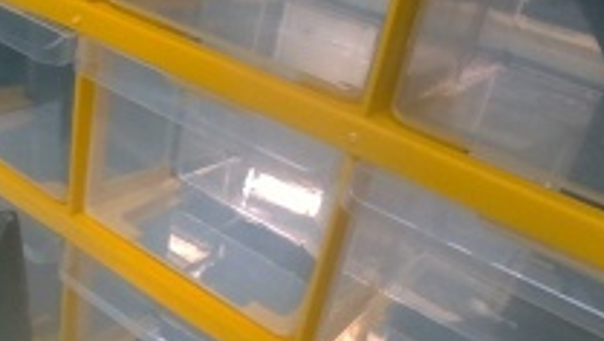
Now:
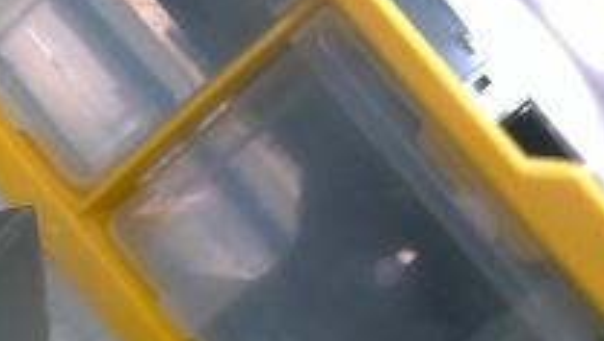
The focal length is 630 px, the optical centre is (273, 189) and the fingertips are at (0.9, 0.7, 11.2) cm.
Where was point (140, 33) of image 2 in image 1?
out of view
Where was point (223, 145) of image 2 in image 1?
[463, 29]
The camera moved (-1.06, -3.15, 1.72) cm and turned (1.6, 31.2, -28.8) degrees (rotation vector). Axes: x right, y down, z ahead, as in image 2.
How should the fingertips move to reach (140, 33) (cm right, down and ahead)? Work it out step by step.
Match in image 1: out of view, so can't triangulate
Depth by eye ≈ 16.0 cm
Right of the camera = (x - centre x) × depth / focal length = (140 - 273) × 16.0 / 630 = -3.4 cm
Down from the camera = (y - centre y) × depth / focal length = (33 - 189) × 16.0 / 630 = -4.0 cm
From the fingertips = (right, down, depth) - fingertips = (-3.4, -4.0, 16.0) - (0.9, 0.7, 11.2) = (-4.3, -4.7, 4.8) cm
If I closed now, would that point be between the fingertips? no
